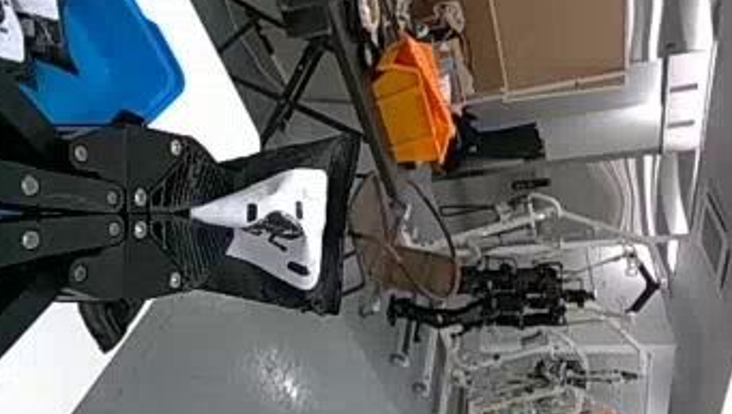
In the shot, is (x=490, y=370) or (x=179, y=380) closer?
(x=179, y=380)

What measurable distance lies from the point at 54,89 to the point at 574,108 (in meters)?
5.431

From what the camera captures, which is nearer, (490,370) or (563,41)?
(563,41)

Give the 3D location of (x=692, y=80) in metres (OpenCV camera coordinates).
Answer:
(2.685, -1.045, 3.741)

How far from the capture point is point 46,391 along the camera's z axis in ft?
1.451

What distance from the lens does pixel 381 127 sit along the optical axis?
4.642ft

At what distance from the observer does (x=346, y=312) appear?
2760 mm

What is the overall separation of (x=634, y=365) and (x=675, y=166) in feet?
8.419

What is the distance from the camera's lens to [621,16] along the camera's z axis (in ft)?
10.262

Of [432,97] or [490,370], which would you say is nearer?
[432,97]

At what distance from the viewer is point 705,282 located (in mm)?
4726

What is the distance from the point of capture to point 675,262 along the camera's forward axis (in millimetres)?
5487

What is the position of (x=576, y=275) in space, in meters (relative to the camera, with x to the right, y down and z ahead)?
(1.361, 0.445, 2.970)

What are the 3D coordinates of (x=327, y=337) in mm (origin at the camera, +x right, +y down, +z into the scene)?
(-210, 714, 2540)

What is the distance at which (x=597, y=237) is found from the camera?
15.712 ft

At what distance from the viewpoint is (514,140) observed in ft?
16.971

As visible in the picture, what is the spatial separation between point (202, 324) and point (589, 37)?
3.130m

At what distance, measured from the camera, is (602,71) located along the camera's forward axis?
11.127 feet

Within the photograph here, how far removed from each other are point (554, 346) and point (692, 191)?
2078 mm

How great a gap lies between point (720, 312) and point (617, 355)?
148.6cm

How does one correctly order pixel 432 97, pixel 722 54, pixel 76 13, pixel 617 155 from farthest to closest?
1. pixel 617 155
2. pixel 722 54
3. pixel 432 97
4. pixel 76 13

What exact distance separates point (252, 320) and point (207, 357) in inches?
11.14

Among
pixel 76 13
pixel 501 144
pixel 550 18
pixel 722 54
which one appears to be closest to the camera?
pixel 76 13
